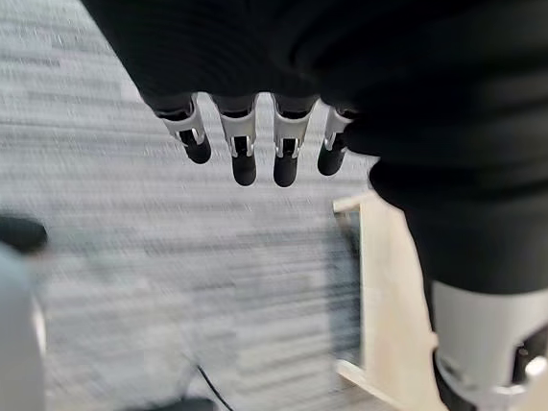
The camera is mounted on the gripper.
Nearer to camera: the surface at (503, 312), or the surface at (299, 262)? Format: JSON

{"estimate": "surface at (503, 312)"}

From where this photo was taken, how far away is the surface at (456, 326)? Use millimetres. Format: JSON

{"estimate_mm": 77}

Depth of the surface at (262, 76) from the viewer? Use millimetres. Format: JSON

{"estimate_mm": 84}

Report the depth value at the surface at (345, 376). Use millimetres. Format: JSON

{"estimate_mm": 616}

Tell me the distance between the surface at (262, 76) and the surface at (345, 376). Use millimetres. Format: JSON

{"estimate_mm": 684}

